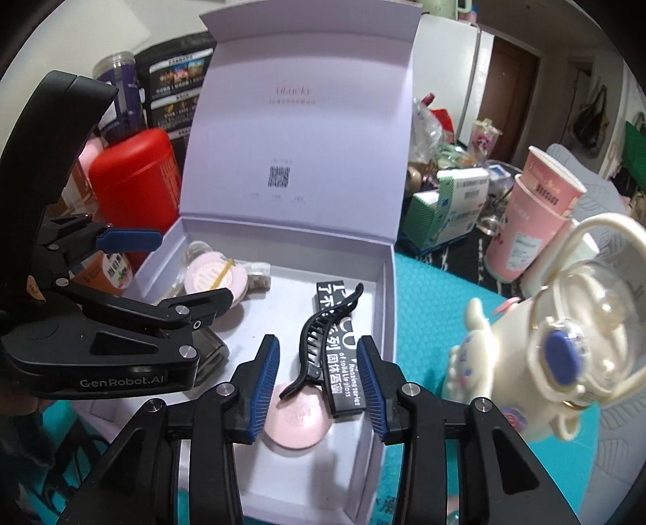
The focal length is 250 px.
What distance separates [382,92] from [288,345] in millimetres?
243

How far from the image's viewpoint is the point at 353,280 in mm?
250

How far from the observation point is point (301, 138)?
19.7 cm

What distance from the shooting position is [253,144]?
203 millimetres

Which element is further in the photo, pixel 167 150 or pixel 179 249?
pixel 179 249

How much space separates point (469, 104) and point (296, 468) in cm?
95.9

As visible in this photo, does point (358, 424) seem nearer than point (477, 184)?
Yes

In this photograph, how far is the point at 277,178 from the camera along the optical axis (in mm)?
208

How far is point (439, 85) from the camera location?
1.816 feet

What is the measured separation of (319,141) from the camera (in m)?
0.195

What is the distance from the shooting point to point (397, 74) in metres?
0.168

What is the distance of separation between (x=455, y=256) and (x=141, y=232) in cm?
35.2

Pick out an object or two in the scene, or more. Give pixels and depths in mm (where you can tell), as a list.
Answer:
- pink round compact (296, 422): 145 mm
- open lavender gift box (385, 282)
- black lip-gloss carton (343, 363): 177 mm

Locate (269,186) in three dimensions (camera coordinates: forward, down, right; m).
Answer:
(0.211, -0.080, -0.044)

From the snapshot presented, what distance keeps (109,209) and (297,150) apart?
196mm

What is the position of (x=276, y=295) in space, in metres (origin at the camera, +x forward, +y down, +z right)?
(0.238, 0.019, -0.040)

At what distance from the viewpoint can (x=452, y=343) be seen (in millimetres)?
209

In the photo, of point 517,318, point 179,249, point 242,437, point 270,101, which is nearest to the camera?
point 242,437
